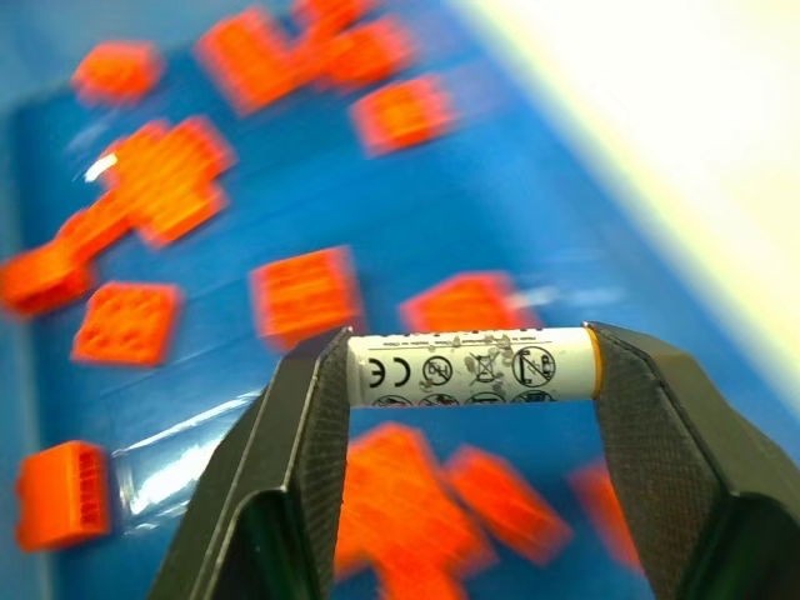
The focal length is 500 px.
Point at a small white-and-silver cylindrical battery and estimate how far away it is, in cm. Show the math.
Location: (515, 365)
Endpoints: (472, 332), (474, 402)
Size in the image = sqrt((474 - 472)^2 + (402 - 332)^2) = 70 px
True size ≈ 1.3 cm
Depth = focal length * true size / size in the image = 500 * 1.3 / 70 = 9.3 cm
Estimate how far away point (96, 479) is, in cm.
17.1
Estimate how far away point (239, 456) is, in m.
0.064
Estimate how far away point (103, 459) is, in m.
0.176
